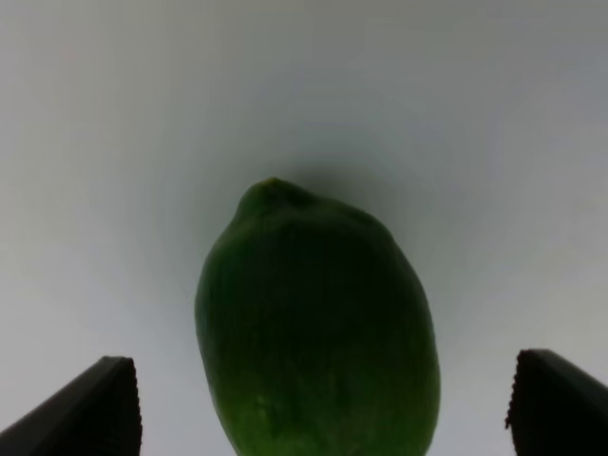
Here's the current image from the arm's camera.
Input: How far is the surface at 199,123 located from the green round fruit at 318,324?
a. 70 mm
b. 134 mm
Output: a. 70 mm
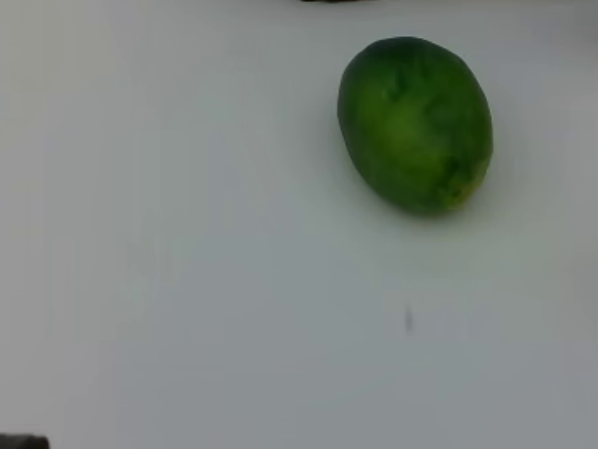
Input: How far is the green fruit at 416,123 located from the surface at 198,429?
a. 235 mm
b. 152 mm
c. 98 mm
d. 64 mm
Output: b. 152 mm
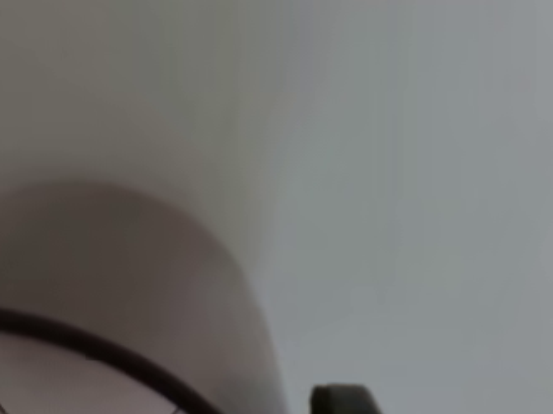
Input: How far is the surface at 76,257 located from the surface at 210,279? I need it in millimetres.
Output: 24 mm
